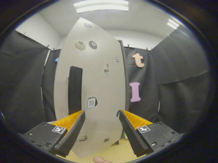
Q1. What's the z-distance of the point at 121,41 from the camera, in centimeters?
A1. Around 50.4 cm

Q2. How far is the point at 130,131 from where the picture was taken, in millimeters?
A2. Around 84 mm

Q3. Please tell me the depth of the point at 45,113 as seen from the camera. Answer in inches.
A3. Around 28.0 in

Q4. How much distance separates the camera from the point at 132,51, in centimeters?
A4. Around 111.0 cm

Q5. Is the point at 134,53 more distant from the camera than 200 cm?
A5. No

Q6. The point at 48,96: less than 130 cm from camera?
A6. Yes

